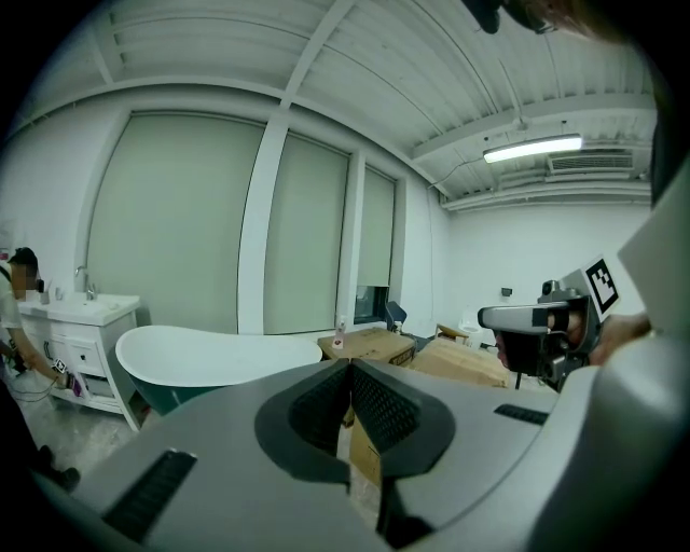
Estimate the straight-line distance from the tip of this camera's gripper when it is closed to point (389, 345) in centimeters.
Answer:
130.7

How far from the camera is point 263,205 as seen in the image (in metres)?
1.20

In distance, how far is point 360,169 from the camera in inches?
64.52

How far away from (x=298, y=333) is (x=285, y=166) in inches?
67.88

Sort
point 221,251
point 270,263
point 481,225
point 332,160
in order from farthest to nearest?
1. point 481,225
2. point 332,160
3. point 270,263
4. point 221,251

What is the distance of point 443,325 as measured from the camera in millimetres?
2868

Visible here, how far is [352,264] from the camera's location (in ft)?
5.45

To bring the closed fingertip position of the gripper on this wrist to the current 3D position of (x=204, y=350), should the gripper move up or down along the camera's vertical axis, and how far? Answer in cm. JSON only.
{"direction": "down", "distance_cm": 43.8}

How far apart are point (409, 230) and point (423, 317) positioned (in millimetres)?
1390

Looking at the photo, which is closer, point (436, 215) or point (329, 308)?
point (329, 308)

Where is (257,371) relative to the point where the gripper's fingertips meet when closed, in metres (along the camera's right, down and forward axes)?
(-0.516, 0.485, 0.673)

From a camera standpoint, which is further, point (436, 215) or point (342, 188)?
point (436, 215)

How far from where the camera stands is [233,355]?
2.894 ft

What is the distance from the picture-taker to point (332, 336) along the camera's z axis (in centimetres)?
137.0

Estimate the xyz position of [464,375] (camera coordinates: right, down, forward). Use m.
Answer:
(0.639, 0.539, 0.693)

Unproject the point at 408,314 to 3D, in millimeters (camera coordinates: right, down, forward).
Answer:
(880, 537, 2222)

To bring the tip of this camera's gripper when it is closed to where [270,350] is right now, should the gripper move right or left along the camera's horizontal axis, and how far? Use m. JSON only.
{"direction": "left", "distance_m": 0.563}

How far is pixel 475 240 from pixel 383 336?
256.2 centimetres

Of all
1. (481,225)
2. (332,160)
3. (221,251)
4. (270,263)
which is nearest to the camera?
(221,251)

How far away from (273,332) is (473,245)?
3.40m

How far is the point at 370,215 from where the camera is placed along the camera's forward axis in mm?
1982

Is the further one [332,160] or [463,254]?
[463,254]

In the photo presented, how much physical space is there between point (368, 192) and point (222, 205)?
1632 mm

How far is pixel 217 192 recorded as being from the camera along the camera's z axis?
3.580ft

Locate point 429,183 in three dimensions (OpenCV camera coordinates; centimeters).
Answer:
(141.3, -159.0, 238.2)

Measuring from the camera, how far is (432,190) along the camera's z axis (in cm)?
245.0

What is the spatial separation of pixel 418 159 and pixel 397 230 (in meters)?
1.02
